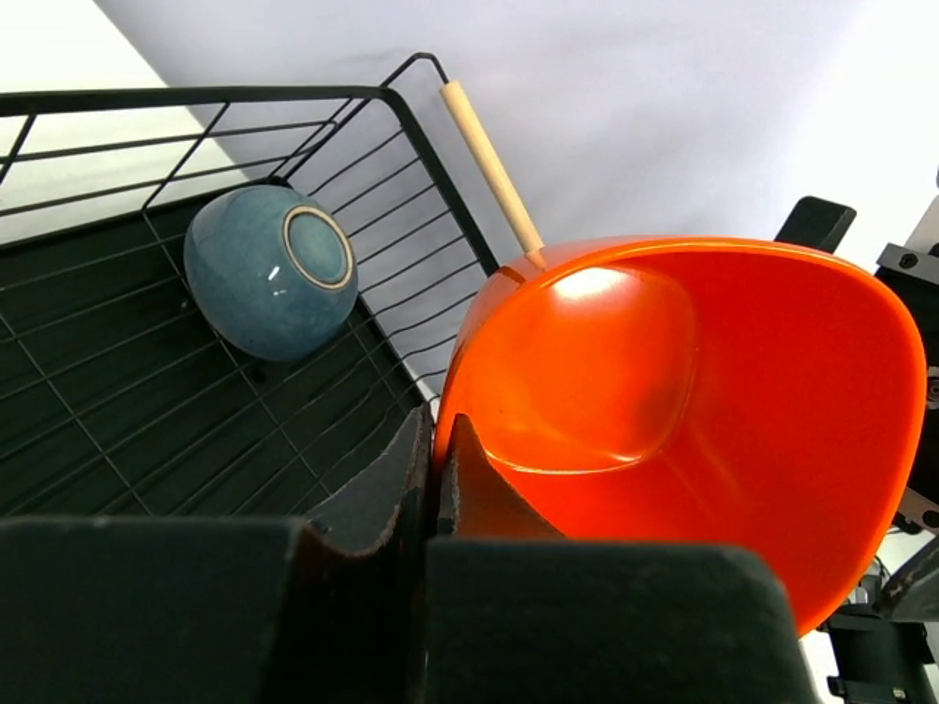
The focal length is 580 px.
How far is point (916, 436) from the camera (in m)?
0.135
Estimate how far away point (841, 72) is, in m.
0.437
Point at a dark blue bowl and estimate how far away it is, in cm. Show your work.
Position in the image: (272, 275)
Endpoints: (215, 198), (325, 341)
Size in the image = √((325 − 215)² + (341 − 198)²) = 180 px
Physical size ≈ 13.2 cm
Depth = focal length × physical size / size in the image = 580 × 13.2 / 180 = 42.5 cm
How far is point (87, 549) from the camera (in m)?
0.033
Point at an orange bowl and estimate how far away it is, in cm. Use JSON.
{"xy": [693, 389], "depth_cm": 19.7}
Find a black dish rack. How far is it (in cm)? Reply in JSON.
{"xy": [135, 411], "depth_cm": 37.3}
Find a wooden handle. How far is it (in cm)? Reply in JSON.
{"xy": [455, 96], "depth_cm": 48.2}
